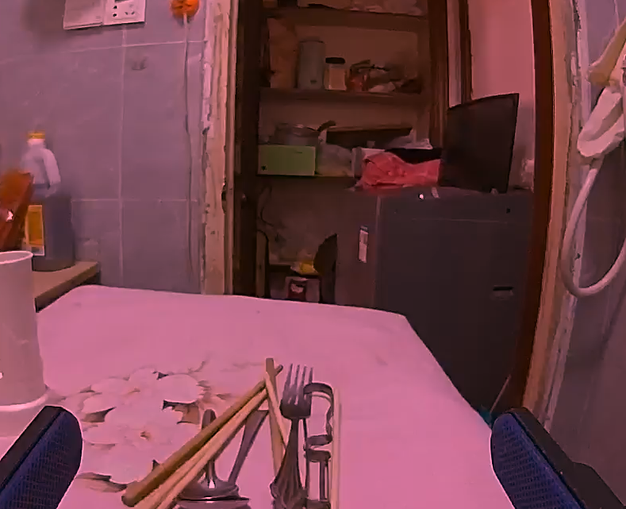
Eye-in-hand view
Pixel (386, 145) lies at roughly 2.10 m from the camera.
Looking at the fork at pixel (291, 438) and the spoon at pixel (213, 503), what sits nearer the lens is the spoon.
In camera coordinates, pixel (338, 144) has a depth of 2.11 m.
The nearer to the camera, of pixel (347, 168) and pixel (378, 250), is pixel (378, 250).
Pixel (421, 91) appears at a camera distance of 2.12 m.
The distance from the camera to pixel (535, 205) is 1.04 m.
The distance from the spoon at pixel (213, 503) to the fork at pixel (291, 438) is 0.09 m.
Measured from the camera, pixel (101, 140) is 0.85 m away.
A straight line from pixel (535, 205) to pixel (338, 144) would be 1.20 m long.
